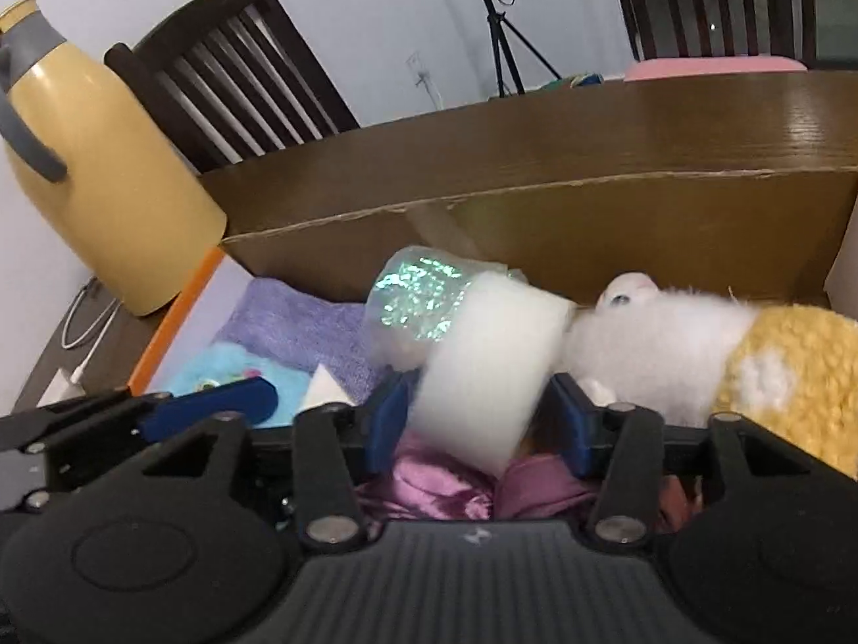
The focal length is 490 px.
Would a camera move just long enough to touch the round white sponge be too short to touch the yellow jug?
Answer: Yes.
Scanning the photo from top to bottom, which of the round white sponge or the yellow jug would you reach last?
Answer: The round white sponge.
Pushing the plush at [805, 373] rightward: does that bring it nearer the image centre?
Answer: No.
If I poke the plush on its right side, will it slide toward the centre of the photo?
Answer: Yes.
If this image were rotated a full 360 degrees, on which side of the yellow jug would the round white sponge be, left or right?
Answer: Right.
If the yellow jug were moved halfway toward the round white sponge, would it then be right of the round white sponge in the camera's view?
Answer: No.
